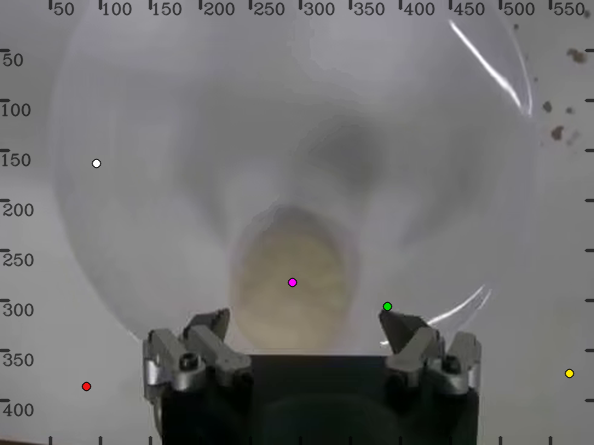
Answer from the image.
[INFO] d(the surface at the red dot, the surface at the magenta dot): 0.167 meters
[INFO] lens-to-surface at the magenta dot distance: 0.283 meters
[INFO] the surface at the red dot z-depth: 0.280 meters
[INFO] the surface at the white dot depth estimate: 0.255 meters
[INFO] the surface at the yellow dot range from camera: 0.314 meters
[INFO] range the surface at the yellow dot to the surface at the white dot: 0.385 meters
